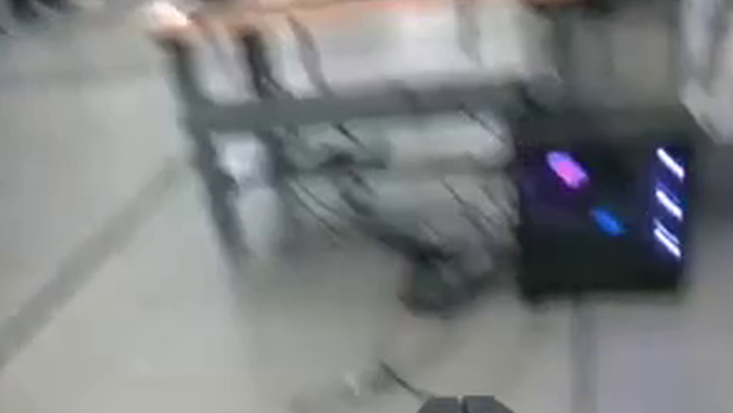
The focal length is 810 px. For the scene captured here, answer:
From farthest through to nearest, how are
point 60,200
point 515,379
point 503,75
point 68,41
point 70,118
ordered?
1. point 68,41
2. point 70,118
3. point 60,200
4. point 503,75
5. point 515,379

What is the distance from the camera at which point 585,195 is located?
2.13 meters

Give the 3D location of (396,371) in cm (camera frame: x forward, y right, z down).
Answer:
(209.5, 7.8, 43.9)

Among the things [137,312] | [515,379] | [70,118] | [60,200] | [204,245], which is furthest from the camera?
[70,118]

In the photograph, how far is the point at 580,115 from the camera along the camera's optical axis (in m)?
2.19

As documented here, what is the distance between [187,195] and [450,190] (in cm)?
115.0

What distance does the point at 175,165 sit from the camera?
3667 millimetres

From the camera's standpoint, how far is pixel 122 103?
4.51 metres

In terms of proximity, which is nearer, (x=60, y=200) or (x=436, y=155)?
(x=436, y=155)

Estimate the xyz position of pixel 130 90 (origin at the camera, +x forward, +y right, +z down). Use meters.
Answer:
(4.714, -1.356, -0.653)

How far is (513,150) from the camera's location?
82.85 inches

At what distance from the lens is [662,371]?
6.371 ft

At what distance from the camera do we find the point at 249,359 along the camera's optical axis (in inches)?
88.10

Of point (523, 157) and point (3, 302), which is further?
point (3, 302)

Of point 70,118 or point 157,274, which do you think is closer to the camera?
point 157,274

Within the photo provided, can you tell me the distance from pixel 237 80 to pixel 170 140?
1614mm

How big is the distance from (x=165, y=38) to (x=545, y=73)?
101.0cm

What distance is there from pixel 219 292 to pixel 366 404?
810 mm

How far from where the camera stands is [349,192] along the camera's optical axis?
9.250 ft

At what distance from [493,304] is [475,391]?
0.40 m

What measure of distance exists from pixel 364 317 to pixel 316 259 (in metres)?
0.41

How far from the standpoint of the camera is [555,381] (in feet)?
6.47

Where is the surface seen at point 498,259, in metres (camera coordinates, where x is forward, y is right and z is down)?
(2.432, 0.399, 0.165)
